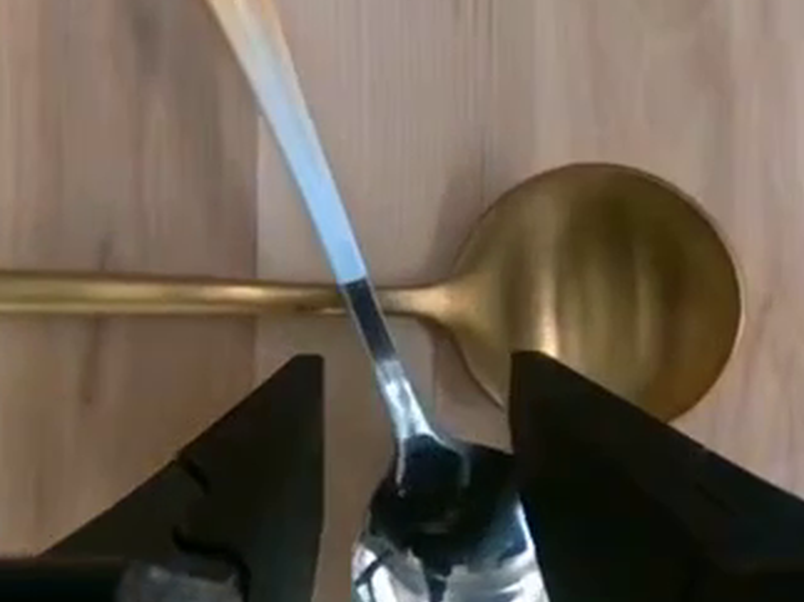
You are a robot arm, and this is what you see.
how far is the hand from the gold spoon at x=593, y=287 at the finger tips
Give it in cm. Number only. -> 2.9
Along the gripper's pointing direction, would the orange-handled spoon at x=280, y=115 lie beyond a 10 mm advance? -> yes
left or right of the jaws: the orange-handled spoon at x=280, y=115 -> left
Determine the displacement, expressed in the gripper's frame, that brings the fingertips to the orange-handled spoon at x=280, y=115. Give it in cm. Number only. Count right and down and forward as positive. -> (-2.1, -3.1, 2.8)
